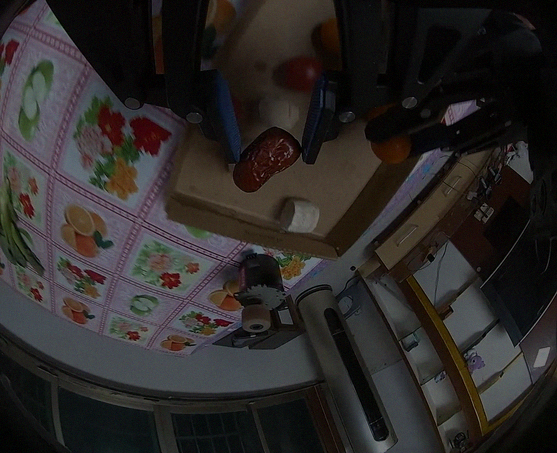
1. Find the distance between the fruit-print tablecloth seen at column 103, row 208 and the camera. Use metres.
0.180
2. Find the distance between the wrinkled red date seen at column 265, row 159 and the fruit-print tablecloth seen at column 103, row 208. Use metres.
0.193
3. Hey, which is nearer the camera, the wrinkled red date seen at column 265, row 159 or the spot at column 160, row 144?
wrinkled red date seen at column 265, row 159
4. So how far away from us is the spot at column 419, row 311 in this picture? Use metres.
1.346
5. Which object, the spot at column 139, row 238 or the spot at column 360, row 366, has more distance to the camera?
spot at column 360, row 366
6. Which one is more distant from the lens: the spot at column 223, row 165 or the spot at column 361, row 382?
spot at column 361, row 382
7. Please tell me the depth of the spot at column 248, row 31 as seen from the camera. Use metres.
0.121
